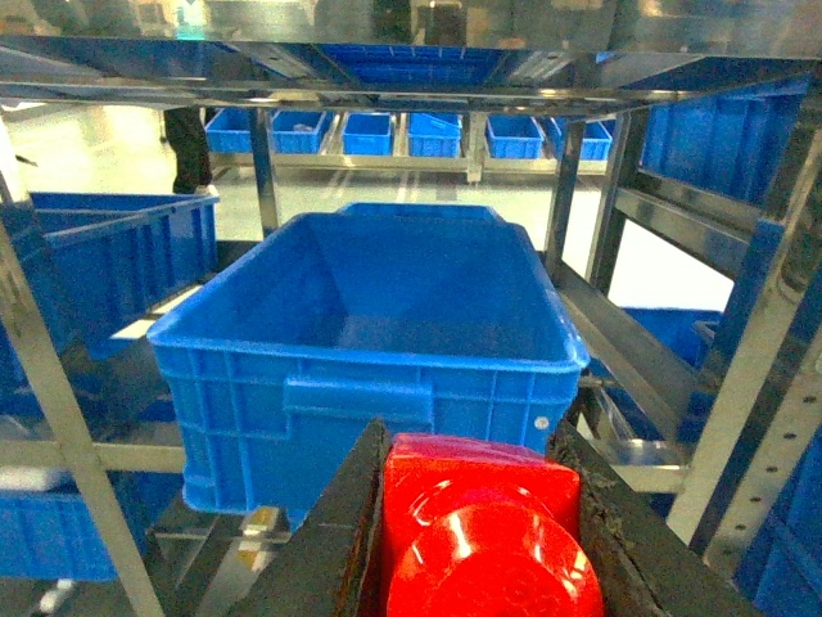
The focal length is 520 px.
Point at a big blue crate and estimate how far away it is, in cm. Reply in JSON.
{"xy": [432, 334], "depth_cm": 75.4}
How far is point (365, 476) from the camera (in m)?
0.076
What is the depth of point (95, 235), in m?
0.715
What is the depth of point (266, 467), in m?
0.400
